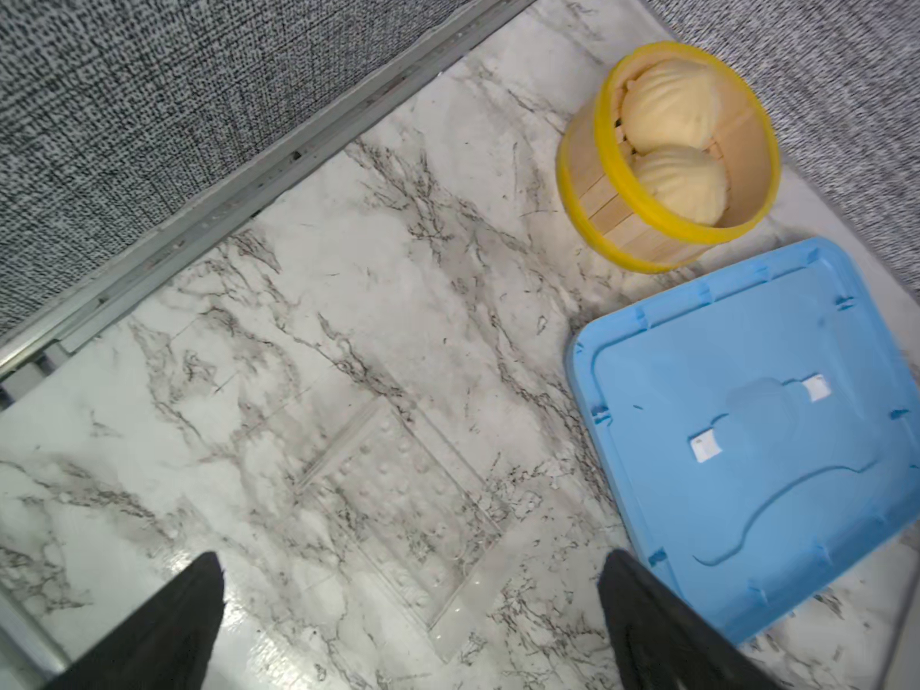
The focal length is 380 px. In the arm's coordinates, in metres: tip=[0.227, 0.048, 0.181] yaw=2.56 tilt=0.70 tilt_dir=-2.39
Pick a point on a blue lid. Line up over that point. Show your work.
Blue lid: at (771, 449)
Where the gripper would land: (356, 489)
Error right in the picture ≈ 0.352 m
Error up in the picture ≈ 0.020 m
Picture right, in the arm's axes = (cos(yaw), sin(yaw)) = (cos(2.56), sin(2.56)) = (-0.836, 0.549)
Picture up, in the arm's axes = (-sin(yaw), cos(yaw)) = (-0.549, -0.836)
Move = error right · picture right + error up · picture up = 0.352 · (-0.836, 0.549) + 0.020 · (-0.549, -0.836) = (-0.305, 0.177) m
New position = tip + move = (0.227, 0.048) + (-0.305, 0.177) = (-0.078, 0.225) m
Length of the move = √((-0.305)² + 0.177²) = 0.353 m
Lined up already (within 0.02 m)? 0.353 ≥ 0.02, so no
